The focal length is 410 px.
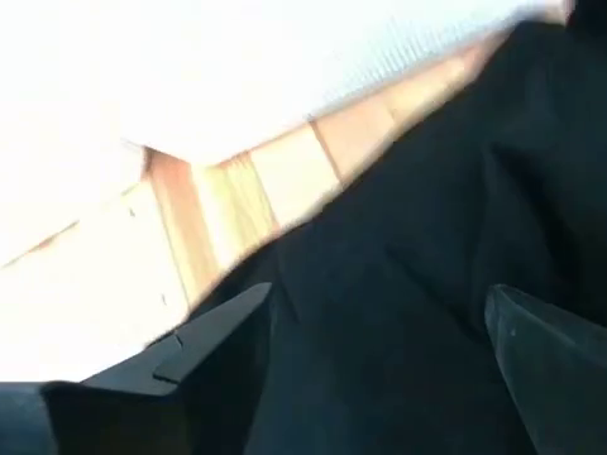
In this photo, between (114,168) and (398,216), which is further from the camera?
(114,168)

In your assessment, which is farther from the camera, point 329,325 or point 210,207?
point 210,207

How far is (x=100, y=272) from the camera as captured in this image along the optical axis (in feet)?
1.04

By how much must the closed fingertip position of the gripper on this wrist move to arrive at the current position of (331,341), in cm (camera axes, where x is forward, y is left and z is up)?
(10.4, 0.7, -3.9)

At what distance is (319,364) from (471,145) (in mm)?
137

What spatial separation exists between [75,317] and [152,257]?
0.08m

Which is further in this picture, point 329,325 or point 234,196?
point 234,196

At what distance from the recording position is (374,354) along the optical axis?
0.655ft

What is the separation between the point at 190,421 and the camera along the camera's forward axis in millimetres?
63

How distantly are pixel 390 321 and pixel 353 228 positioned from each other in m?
0.05

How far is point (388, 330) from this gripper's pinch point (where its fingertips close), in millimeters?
99

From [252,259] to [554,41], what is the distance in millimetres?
200

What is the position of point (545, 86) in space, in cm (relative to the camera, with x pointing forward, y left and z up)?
(18.9, -11.9, 6.9)

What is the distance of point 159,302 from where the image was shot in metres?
0.28

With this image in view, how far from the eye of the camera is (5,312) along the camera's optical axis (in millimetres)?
357

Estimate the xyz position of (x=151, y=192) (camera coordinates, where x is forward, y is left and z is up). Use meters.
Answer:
(0.313, 0.111, 0.025)

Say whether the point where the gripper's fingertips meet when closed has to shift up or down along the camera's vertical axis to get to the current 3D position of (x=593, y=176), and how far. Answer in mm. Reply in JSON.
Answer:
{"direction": "up", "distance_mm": 43}

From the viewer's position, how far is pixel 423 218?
0.20 meters

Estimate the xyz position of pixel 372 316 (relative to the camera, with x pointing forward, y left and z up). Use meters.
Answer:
(0.205, -0.035, -0.045)

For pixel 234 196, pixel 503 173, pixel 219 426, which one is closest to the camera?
pixel 219 426

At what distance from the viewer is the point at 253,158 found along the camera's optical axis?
275 mm

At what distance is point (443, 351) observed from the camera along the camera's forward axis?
0.605ft

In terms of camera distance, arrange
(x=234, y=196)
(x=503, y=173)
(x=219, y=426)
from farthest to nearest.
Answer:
1. (x=234, y=196)
2. (x=503, y=173)
3. (x=219, y=426)

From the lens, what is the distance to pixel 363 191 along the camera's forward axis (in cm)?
22.7

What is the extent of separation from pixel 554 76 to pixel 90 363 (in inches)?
13.22

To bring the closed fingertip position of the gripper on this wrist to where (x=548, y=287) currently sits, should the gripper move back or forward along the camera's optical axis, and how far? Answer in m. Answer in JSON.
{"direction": "forward", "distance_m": 0.063}

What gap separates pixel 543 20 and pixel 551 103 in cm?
4.9
